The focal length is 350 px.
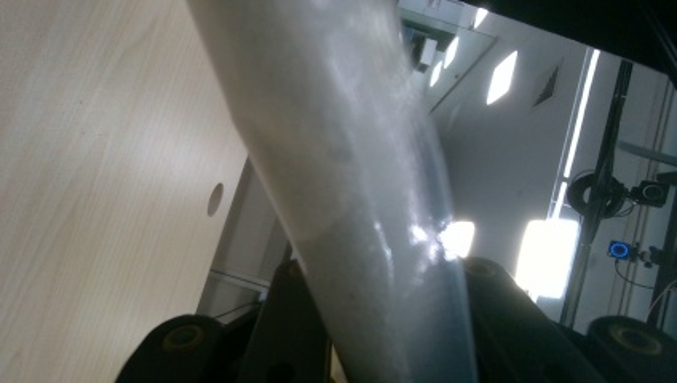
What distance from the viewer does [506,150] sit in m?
3.242

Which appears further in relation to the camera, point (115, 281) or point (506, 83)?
point (506, 83)

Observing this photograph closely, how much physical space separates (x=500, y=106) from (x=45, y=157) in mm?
3799

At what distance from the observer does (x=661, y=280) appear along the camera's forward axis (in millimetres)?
2458

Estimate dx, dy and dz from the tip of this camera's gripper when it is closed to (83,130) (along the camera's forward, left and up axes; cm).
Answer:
(9.9, 16.5, 4.7)

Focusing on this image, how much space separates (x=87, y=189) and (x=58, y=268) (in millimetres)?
56

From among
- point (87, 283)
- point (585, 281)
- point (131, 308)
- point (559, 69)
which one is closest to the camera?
point (87, 283)

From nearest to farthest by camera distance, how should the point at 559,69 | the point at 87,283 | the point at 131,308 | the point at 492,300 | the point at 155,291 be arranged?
the point at 492,300, the point at 87,283, the point at 131,308, the point at 155,291, the point at 559,69

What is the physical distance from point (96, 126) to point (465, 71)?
156.43 inches

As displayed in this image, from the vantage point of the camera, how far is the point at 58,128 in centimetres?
19.2

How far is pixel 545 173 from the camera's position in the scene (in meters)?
2.916

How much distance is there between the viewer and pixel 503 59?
11.564ft

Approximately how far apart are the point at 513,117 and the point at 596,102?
649mm

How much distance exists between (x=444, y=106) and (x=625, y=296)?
2318 millimetres

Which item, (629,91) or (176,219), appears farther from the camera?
(629,91)

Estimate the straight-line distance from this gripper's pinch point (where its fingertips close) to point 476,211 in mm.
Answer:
3482

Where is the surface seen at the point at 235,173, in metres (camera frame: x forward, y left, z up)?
(0.581, 0.170, 0.033)

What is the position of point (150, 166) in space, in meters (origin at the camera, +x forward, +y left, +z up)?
(0.303, 0.164, 0.023)

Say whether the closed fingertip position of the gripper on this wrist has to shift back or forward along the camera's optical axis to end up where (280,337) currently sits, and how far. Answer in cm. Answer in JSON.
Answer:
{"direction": "back", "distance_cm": 5.1}

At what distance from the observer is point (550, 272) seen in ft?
8.919

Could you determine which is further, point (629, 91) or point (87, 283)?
point (629, 91)

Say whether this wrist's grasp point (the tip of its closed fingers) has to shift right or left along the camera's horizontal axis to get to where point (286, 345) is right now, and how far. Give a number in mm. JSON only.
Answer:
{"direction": "left", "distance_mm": 18}

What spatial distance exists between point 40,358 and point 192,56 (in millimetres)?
260

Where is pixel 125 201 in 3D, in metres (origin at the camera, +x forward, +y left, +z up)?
(0.282, 0.173, -0.008)

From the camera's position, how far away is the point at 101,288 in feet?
0.941

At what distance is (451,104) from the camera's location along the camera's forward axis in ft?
12.298

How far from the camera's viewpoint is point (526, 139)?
3.126m
